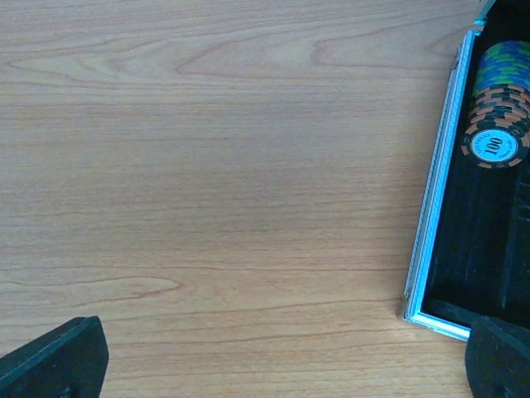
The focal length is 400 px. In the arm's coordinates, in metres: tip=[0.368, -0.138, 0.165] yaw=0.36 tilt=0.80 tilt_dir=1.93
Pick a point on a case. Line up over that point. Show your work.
Case: pixel (512, 243)
Going straight down, the gripper lands at: (285, 347)
Gap right in the image ≈ 0.143 m
Gap up in the image ≈ 0.061 m
Image right, in the arm's axes = (cos(yaw), sin(yaw)) = (cos(0.36), sin(0.36)) = (0.936, 0.352)
Image up, in the arm's axes = (-sin(yaw), cos(yaw)) = (-0.352, 0.936)
Move = gap right · image right + gap up · image up = 0.143 · (0.936, 0.352) + 0.061 · (-0.352, 0.936) = (0.112, 0.107) m
Goal = tip + move = (0.368, -0.138) + (0.112, 0.107) = (0.480, -0.031) m
Distance to move = √(0.112² + 0.107²) = 0.155 m
Lined up already (within 0.02 m)? 0.155 ≥ 0.02, so no
